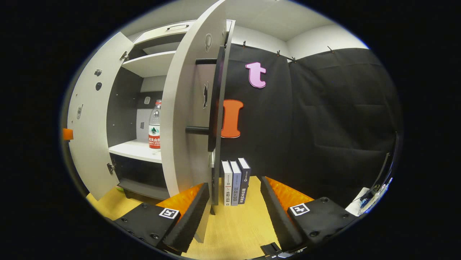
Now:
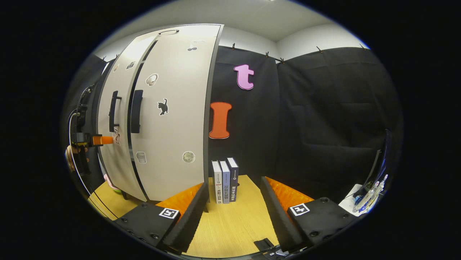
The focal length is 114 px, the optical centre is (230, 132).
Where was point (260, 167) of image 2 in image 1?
[271, 168]
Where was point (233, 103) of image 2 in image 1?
[245, 101]
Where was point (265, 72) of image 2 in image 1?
[278, 70]
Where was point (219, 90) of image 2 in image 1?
[231, 88]
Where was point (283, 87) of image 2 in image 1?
[295, 86]
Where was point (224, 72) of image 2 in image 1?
[235, 70]
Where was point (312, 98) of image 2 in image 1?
[325, 98]
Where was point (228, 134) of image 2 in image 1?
[239, 134]
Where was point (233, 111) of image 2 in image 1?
[245, 110]
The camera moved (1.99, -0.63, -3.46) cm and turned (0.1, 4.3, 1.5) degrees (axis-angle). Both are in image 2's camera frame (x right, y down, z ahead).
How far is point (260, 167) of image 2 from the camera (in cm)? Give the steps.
In image 1: (271, 168)
Lens distortion: too large to triangulate
Depth: about 105.7 cm
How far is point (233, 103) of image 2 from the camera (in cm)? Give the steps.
In image 1: (245, 101)
Lens distortion: too large to triangulate
Depth: about 92.1 cm
